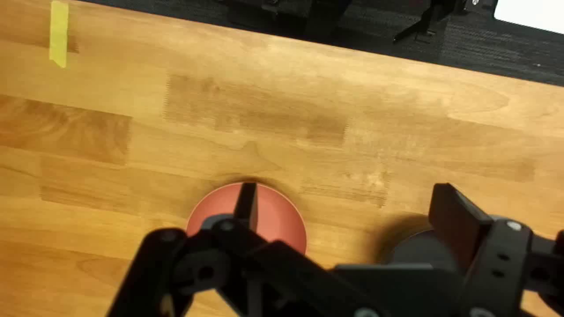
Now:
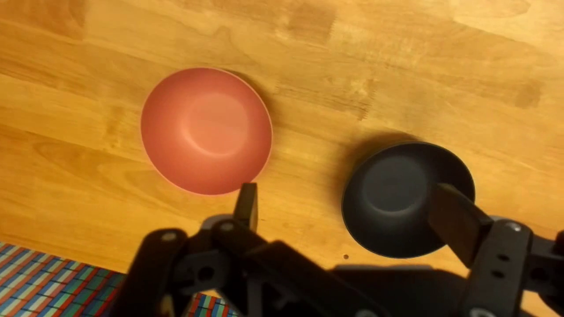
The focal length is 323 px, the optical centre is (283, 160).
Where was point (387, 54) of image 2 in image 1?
[395, 149]
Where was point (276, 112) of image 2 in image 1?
[302, 209]
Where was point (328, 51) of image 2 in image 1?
[344, 152]
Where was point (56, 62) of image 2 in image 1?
[100, 186]
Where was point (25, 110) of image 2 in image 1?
[70, 231]
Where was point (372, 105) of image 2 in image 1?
[389, 194]
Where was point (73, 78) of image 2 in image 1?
[116, 198]
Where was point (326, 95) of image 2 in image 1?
[347, 189]
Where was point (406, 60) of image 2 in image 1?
[413, 153]
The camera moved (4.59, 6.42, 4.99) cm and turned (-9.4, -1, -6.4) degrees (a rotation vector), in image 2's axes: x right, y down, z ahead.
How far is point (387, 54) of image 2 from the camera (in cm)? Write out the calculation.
Match in image 1: (395, 149)
Lens distortion: small
Corrected for the turn = (395, 149) rotated by (9.4, 1, 6.4) degrees = (407, 108)
Disparity in y = 108 - 54 = 54 px
Pixels from centre = 108 - 160 = -52 px
Depth = (focal length * move down - pixels from centre * move ahead) / disparity = (323 * 6.42 - (-52) * 4.99) / 54 = (2073.66 - (-259.48)) / 54 = 2333.14 / 54 = 43.2 cm
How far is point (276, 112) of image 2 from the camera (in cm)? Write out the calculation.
Match in image 1: (302, 209)
Lens distortion: small
Corrected for the turn = (302, 209) rotated by (9.4, 1, 6.4) degrees = (305, 158)
Disparity in y = 158 - 112 = 46 px
Pixels from centre = 158 - 160 = -2 px
Depth = (focal length * move down - pixels from centre * move ahead) / disparity = (323 * 6.42 - (-2) * 4.99) / 46 = (2073.66 - (-9.98)) / 46 = 2083.64 / 46 = 45.3 cm
